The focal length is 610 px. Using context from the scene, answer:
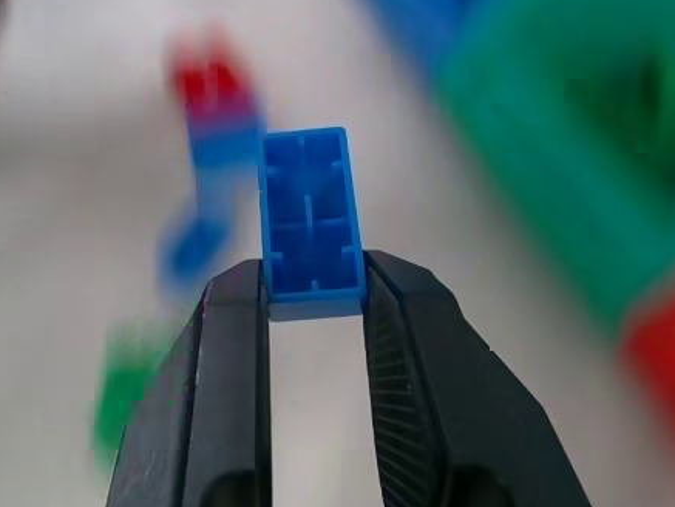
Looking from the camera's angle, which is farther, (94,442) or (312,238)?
(94,442)

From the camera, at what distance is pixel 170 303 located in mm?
207

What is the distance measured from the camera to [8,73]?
307mm

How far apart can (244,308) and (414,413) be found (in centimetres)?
2.4

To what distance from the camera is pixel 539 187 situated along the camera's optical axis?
7.69 inches

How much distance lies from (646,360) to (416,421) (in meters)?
0.12

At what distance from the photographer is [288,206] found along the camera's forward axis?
0.348 ft

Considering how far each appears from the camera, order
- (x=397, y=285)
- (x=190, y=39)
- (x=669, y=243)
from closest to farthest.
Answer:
(x=397, y=285)
(x=669, y=243)
(x=190, y=39)

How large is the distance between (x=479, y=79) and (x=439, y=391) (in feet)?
0.58

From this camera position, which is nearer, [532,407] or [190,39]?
[532,407]

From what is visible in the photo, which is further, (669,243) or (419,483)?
(669,243)

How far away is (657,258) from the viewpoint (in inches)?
6.36

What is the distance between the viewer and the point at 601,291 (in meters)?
0.17

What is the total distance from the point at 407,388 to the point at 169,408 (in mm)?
26

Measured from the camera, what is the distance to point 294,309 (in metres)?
0.10

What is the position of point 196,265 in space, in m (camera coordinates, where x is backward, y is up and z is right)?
(-0.204, -0.004, -0.048)

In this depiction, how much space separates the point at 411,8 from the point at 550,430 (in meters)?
0.23

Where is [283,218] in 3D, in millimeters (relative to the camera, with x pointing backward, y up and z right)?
(-105, 6, -9)

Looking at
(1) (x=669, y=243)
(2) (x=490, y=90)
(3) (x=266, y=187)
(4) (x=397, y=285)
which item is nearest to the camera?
(4) (x=397, y=285)

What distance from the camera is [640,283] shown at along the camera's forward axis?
0.16m

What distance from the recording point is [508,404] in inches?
2.60

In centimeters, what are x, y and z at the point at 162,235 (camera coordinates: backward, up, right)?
(-23.0, 0.7, -6.7)
